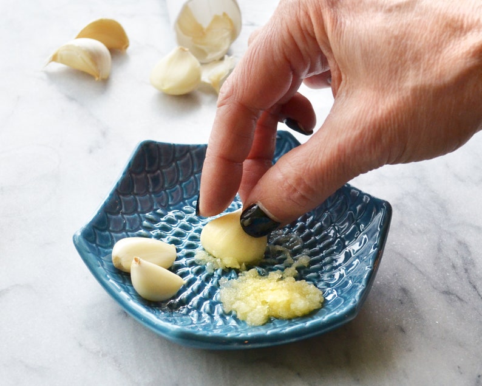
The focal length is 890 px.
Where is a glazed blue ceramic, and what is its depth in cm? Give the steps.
Pixel: (178, 224)
Opposite edges: (78, 231), (374, 272)
Apparent span = √((374 - 78)² + (272 - 231)²) = 299 px
Actual span ≈ 11.1 cm
Depth = focal length × actual span / apparent span = 890 × 11.1 / 299 = 33.0 cm
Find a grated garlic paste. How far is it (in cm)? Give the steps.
Pixel: (268, 296)
Opposite edges: (220, 295), (323, 299)
Apparent span = √((323 - 220)² + (299 - 295)²) = 103 px
Actual span ≈ 3.6 cm
Depth = focal length × actual span / apparent span = 890 × 3.6 / 103 = 31.1 cm
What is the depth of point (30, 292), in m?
0.33
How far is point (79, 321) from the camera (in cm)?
31.7
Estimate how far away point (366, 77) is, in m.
0.28
